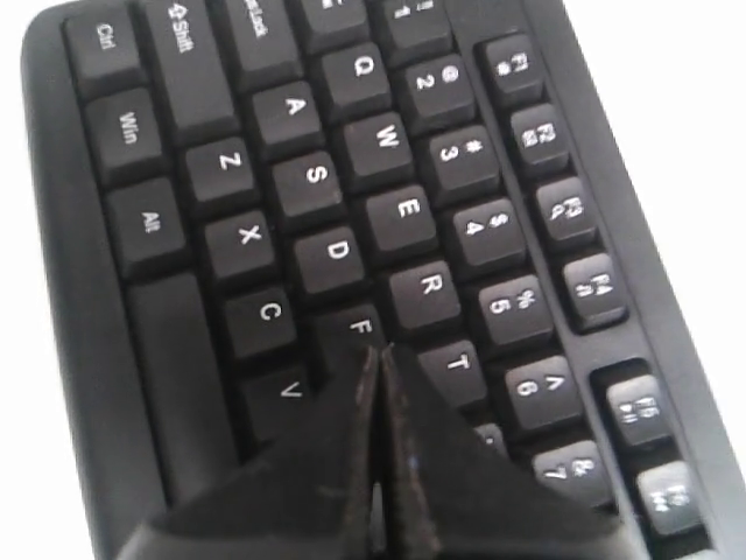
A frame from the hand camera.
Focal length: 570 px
How far left/right, up/down and in/out from the fingertips is the keyboard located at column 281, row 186? Use mm. Count right and up and forward as positive. -23, 41, 34
